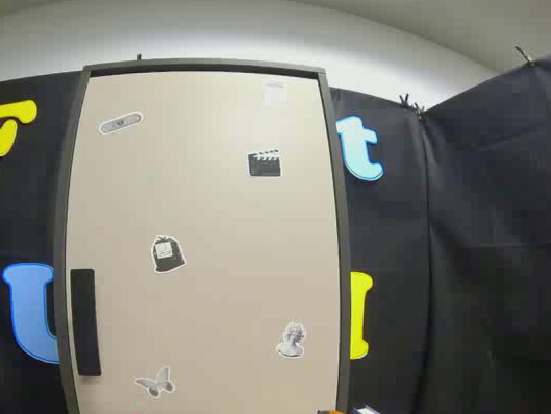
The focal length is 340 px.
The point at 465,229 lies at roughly 104.1cm from the camera.
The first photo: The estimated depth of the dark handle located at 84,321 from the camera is 32.3cm.
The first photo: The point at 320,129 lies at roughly 48.5cm from the camera.
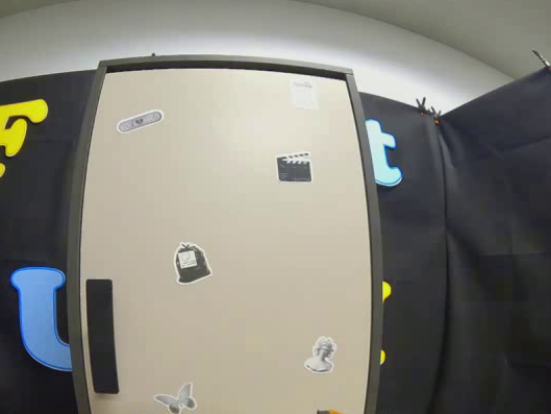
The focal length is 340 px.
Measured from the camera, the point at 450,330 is 99.5cm away.
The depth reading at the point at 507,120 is 94.6cm.
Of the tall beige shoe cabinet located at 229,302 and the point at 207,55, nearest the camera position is the tall beige shoe cabinet located at 229,302.
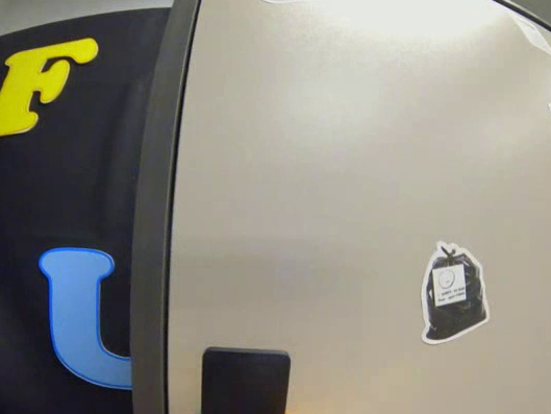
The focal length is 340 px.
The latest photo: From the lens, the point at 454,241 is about 14.4cm away.
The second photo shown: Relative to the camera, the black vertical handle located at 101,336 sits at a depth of 30.2cm.
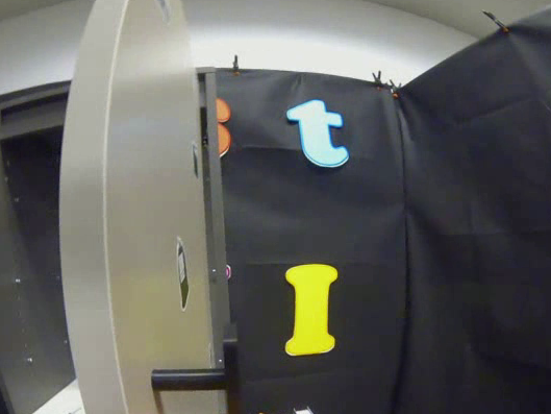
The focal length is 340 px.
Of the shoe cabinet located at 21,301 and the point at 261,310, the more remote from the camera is the point at 261,310.
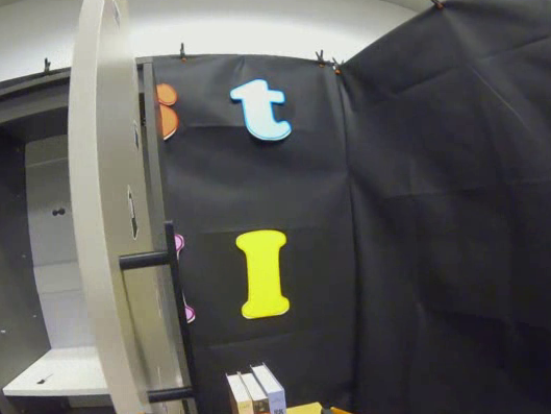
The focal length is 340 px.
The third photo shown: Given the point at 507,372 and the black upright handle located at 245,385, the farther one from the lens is the point at 507,372.
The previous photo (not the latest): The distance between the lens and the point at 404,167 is 115.6cm.
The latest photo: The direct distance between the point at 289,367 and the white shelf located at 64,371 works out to 75.0cm.
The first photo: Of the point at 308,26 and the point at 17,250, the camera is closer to the point at 17,250.
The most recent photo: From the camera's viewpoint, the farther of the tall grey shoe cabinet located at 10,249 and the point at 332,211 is the point at 332,211.
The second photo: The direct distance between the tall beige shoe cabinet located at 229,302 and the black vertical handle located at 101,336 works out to 14.8cm.
